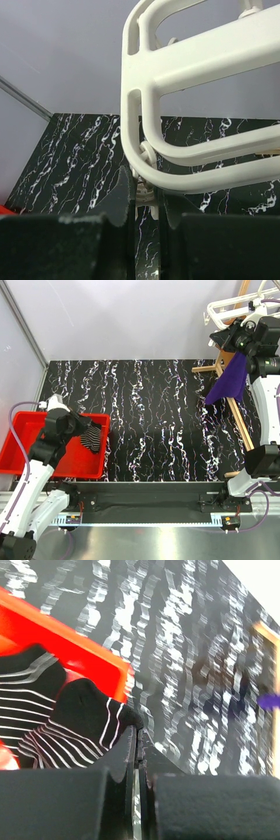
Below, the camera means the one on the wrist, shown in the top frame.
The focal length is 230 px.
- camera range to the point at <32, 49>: 612 millimetres
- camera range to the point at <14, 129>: 907 millimetres
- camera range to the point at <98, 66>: 584 millimetres
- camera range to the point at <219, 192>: 522 millimetres
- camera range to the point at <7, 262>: 31 millimetres
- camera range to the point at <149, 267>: 515 millimetres
